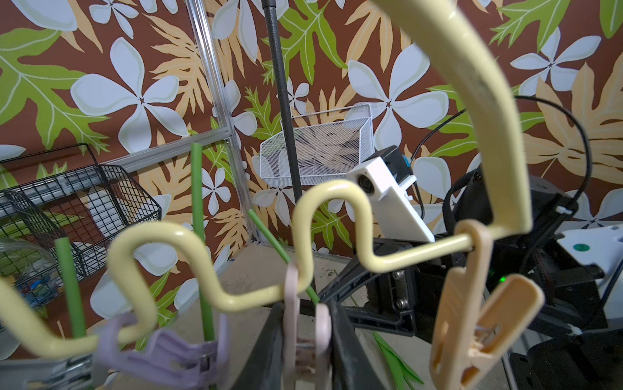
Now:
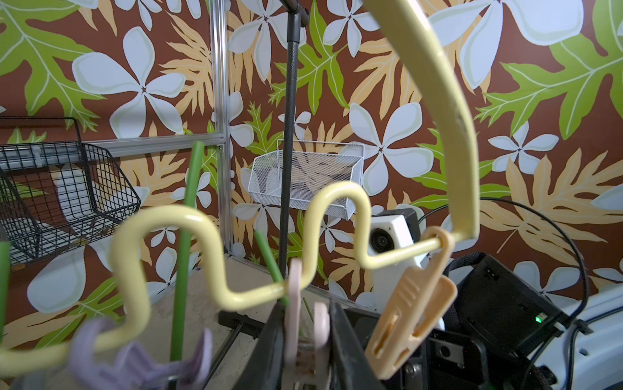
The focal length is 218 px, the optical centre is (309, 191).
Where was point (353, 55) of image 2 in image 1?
[341, 5]
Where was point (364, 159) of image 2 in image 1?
[372, 119]
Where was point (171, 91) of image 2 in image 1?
[168, 95]
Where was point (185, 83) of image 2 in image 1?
[179, 84]
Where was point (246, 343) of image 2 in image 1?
hidden
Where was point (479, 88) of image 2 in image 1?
[492, 3]
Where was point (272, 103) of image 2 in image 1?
[267, 83]
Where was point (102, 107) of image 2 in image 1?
[108, 127]
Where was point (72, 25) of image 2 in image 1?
[59, 53]
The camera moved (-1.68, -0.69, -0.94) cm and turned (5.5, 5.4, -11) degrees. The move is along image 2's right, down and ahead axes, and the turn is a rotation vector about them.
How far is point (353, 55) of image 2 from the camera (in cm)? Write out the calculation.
Same point in image 1: (341, 5)
Lens distortion: small, but non-square pixels can throw off triangulation
Estimated depth: about 50.8 cm
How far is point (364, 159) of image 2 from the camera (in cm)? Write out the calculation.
Same point in image 1: (372, 119)
Lens distortion: small
With the camera's turn undone = (372, 119) rotated by (-5.5, -5.4, 11) degrees = (359, 154)
Parallax in x = 359 - 364 = -5 px, too small to triangulate
Estimated depth: about 56.1 cm
